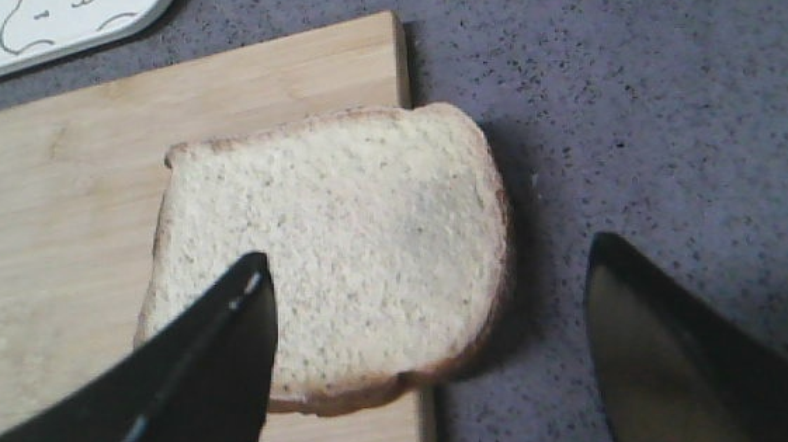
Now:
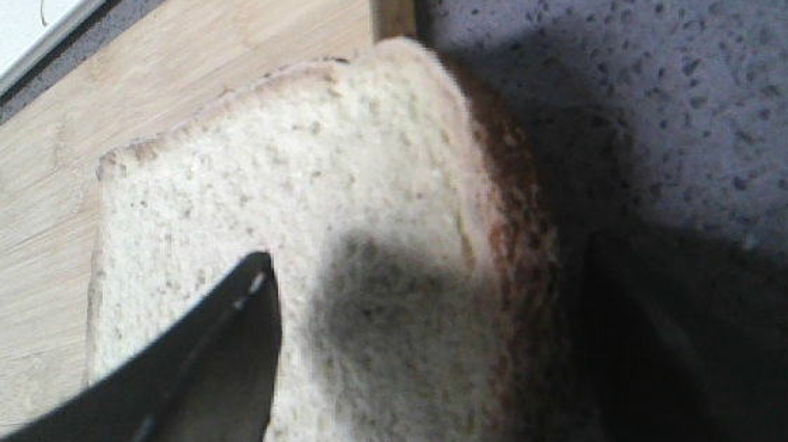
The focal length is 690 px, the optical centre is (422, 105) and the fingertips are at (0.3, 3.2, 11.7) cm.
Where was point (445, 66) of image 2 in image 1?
[471, 120]
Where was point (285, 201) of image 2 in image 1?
[360, 177]
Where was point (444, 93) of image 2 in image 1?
[472, 131]
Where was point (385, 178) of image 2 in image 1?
[432, 168]
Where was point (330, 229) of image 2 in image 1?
[393, 191]
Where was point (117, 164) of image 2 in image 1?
[188, 152]
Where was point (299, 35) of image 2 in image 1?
[341, 97]
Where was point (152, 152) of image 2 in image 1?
[229, 146]
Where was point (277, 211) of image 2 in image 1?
[353, 182]
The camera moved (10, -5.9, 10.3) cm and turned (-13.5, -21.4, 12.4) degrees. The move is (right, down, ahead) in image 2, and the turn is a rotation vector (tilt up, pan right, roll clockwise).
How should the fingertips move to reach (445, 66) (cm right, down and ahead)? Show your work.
In image 1: (471, 120)
Lens distortion: small
With the camera's turn undone = (471, 120) rotated by (13.5, 21.4, -12.4) degrees = (738, -96)
Disparity in x = 738 − 445 = 293 px
Pixels from centre = 738 − 422 = 316 px
Depth = (focal length × move right − pixels from centre × move ahead) / disparity = (690 × 10 − 316 × 10.3) / 293 = (6900 − 3254.8) / 293 = 3645.2 / 293 = 12.4 cm
Right of the camera = (x − centre x) × depth / focal length = (445 − 422) × 12.4 / 690 = 0.4 cm
Down from the camera = (y − centre y) × depth / focal length = (66 − 105) × 12.4 / 690 = -0.7 cm
From the fingertips = (right, down, depth) − fingertips = (0.4, -0.7, 12.4) − (0.3, 3.2, 11.7) = (0.1, -3.9, 0.7) cm
If I closed now, would that point be between the fingertips? no
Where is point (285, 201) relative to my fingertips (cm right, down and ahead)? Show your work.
In image 1: (360, 177)
Lens distortion: small
With the camera's turn undone = (360, 177) rotated by (13.5, 21.4, -12.4) degrees = (622, -4)
Disparity in x = 622 − 285 = 337 px
Pixels from centre = 622 − 422 = 200 px
Depth = (focal length × move right − pixels from centre × move ahead) / disparity = (690 × 10 − 200 × 10.3) / 337 = (6900 − 2060) / 337 = 4840 / 337 = 14.4 cm
Right of the camera = (x − centre x) × depth / focal length = (285 − 422) × 14.4 / 690 = -2.9 cm
Down from the camera = (y − centre y) × depth / focal length = (201 − 105) × 14.4 / 690 = 2.0 cm
From the fingertips = (right, down, depth) − fingertips = (-2.9, 2.0, 14.4) − (0.3, 3.2, 11.7) = (-3.2, -1.2, 2.7) cm
If I closed now, would that point be between the fingertips? no
